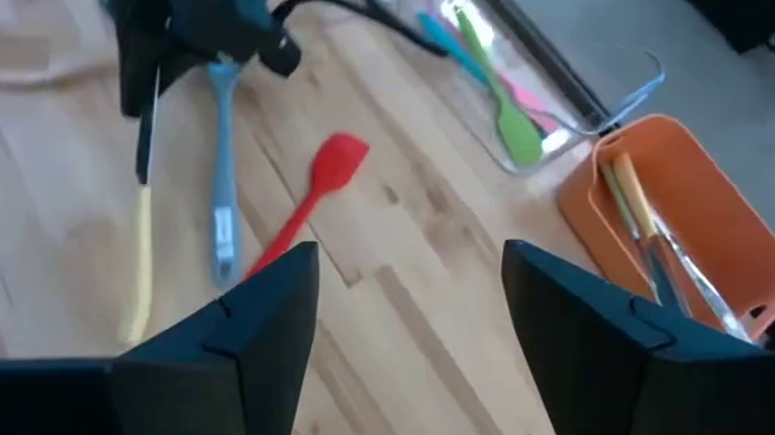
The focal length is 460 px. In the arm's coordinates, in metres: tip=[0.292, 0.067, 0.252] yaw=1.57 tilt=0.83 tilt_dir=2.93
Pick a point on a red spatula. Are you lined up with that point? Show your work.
Red spatula: at (342, 154)
Where the gripper would land if lowered straight down: (313, 357)
Error right in the image ~ 0.016 m
Error up in the image ~ 0.180 m
Image right, in the arm's axes = (cos(yaw), sin(yaw)) = (cos(1.57), sin(1.57)) = (0.001, 1.000)
Image up, in the arm's axes = (-sin(yaw), cos(yaw)) = (-1.000, 0.001)
Move = error right * image right + error up * image up = 0.016 * (0.001, 1.000) + 0.180 * (-1.000, 0.001) = (-0.180, 0.016) m
New position = tip + move = (0.292, 0.067) + (-0.180, 0.016) = (0.112, 0.083) m
Distance to move = sqrt((-0.180)**2 + 0.016**2) = 0.181 m
Lined up (within 0.02 m)? 0.181 >= 0.02, so no
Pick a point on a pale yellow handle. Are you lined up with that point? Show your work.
Pale yellow handle: at (140, 307)
Where the gripper would land if lowered straight down: (313, 357)
Error right in the image ~ -0.129 m
Error up in the image ~ 0.031 m
Image right, in the arm's axes = (cos(yaw), sin(yaw)) = (cos(1.57), sin(1.57)) = (0.001, 1.000)
Image up, in the arm's axes = (-sin(yaw), cos(yaw)) = (-1.000, 0.001)
Move = error right * image right + error up * image up = -0.129 * (0.001, 1.000) + 0.031 * (-1.000, 0.001) = (-0.031, -0.129) m
New position = tip + move = (0.292, 0.067) + (-0.031, -0.129) = (0.261, -0.062) m
Distance to move = sqrt((-0.031)**2 + (-0.129)**2) = 0.133 m
Lined up (within 0.02 m)? 0.133 >= 0.02, so no
